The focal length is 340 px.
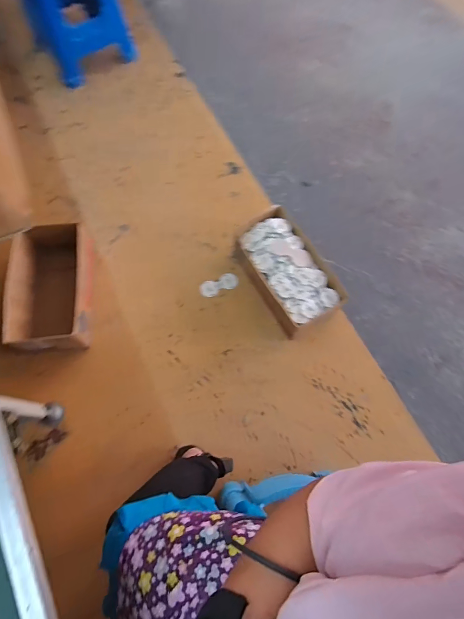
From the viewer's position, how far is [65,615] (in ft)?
2.923

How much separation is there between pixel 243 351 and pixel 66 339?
591mm

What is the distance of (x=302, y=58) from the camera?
1.699 meters

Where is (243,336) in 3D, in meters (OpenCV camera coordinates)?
(0.039, 0.096, 1.211)

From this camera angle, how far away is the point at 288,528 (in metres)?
0.279

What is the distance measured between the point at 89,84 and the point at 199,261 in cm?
105.5

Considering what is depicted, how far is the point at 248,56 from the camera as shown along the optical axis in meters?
1.799

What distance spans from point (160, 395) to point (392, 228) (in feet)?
3.780

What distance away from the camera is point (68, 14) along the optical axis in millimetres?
1670

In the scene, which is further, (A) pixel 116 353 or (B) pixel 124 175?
(B) pixel 124 175

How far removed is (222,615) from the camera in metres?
0.246

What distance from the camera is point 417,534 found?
6.93 inches

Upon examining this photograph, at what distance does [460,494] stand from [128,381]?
1093 millimetres

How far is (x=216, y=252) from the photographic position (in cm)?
132.5

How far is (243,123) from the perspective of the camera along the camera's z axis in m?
1.874

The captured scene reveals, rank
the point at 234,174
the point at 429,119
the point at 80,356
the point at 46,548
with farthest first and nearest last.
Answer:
the point at 429,119 → the point at 234,174 → the point at 80,356 → the point at 46,548

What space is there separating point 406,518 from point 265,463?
3.176 ft

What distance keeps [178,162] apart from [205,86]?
2.625ft

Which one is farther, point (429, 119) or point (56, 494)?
point (429, 119)

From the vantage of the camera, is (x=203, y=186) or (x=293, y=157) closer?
(x=203, y=186)

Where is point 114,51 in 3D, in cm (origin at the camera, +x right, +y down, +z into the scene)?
(-54.7, -119.7, 158.5)

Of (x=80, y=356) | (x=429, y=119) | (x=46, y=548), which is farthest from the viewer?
(x=429, y=119)

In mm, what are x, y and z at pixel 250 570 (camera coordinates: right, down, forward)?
(14, 202, 264)
